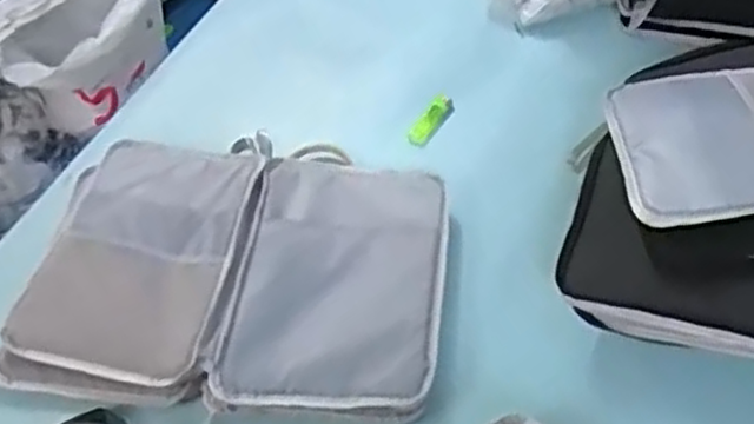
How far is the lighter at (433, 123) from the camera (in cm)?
105.7
